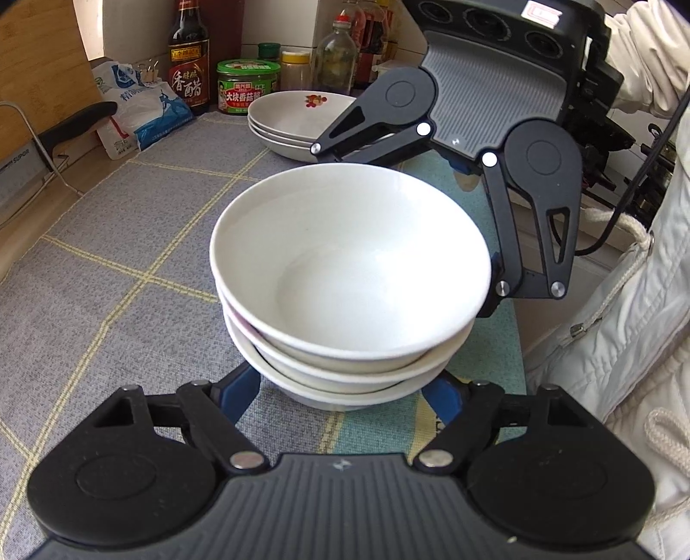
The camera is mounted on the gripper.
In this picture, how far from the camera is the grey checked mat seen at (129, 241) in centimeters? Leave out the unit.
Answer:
22.3
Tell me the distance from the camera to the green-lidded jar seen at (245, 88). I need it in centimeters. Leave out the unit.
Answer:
39.8
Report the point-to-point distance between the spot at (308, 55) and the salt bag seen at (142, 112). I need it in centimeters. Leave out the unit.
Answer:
29.2
